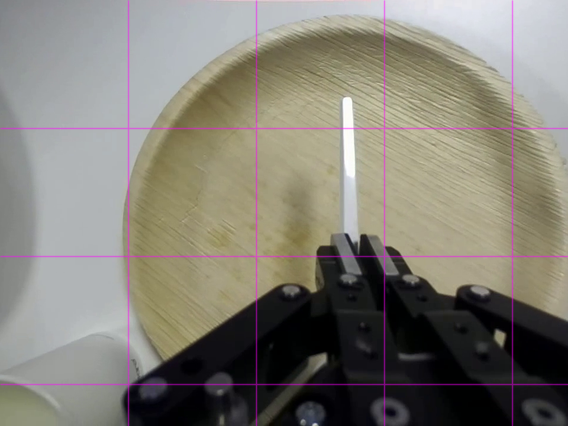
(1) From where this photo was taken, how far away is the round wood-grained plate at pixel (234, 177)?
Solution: Its depth is about 257 mm.
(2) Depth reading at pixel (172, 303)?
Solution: Looks like 258 mm.
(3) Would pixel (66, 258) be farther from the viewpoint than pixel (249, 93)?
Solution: Yes.
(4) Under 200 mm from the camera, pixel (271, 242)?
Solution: No.
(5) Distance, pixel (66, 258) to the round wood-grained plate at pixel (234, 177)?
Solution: Looks like 125 mm.
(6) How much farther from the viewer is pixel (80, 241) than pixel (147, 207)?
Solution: 37 mm, approximately.
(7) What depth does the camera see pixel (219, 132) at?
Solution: About 249 mm from the camera.
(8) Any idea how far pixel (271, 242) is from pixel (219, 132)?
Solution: About 71 mm apart.
